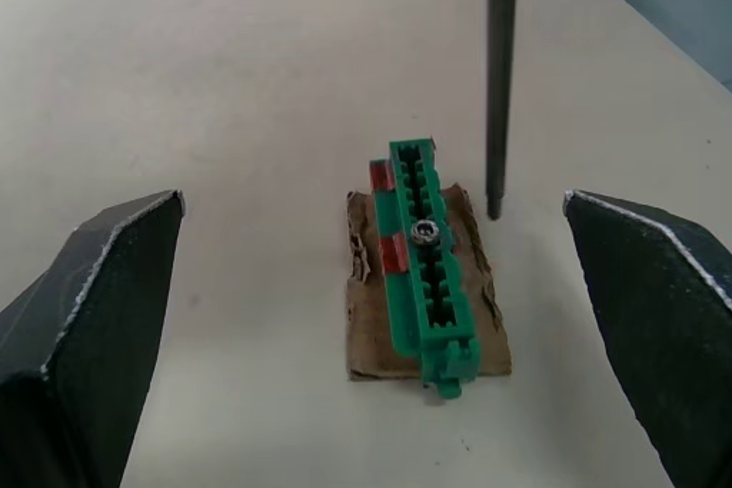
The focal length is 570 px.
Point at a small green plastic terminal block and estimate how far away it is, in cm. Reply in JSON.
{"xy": [432, 319], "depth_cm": 9.5}
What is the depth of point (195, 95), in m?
0.157
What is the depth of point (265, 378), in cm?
10.1
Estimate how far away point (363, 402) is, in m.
0.097
